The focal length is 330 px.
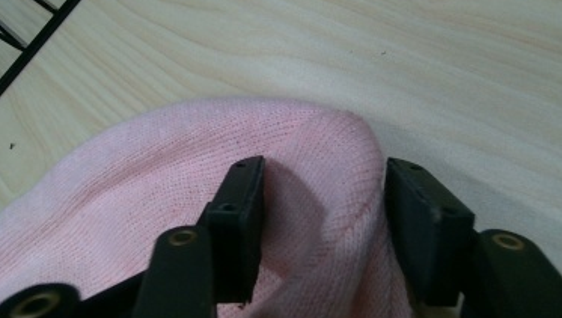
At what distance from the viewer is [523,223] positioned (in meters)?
0.101

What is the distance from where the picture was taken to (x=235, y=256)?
0.236 ft

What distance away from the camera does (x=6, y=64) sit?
0.726 ft

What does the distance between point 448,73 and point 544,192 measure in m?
0.053

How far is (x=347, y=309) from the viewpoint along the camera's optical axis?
81 mm

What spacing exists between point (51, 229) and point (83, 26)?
0.132 meters

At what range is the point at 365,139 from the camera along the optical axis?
9.6cm

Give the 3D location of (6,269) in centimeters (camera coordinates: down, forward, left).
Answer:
(4.8, 14.8, 12.1)

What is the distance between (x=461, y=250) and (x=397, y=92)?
0.251 ft

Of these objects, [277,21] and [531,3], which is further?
[277,21]

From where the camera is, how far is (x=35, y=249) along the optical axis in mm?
146

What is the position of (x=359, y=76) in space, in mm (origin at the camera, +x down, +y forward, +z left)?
(-35, 135, -33)

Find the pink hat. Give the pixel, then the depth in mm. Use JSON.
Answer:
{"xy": [122, 219], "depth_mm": 131}

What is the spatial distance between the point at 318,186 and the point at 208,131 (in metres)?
0.049

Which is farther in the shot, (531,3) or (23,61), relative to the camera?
(23,61)

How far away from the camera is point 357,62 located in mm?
137

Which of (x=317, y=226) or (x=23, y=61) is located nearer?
(x=317, y=226)

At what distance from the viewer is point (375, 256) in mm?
87
